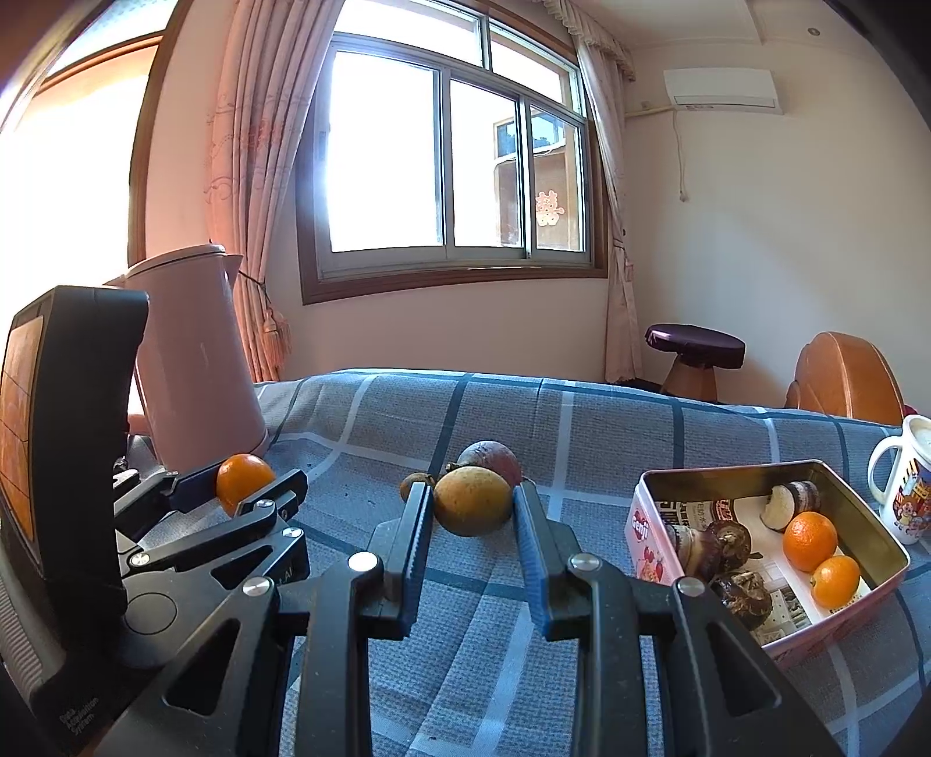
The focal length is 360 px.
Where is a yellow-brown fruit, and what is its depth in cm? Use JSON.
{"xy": [473, 500], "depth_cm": 11.2}
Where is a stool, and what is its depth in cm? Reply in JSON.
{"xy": [699, 348], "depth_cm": 154.1}
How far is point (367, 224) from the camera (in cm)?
114.7
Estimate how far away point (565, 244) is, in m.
1.938
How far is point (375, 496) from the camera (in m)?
0.281
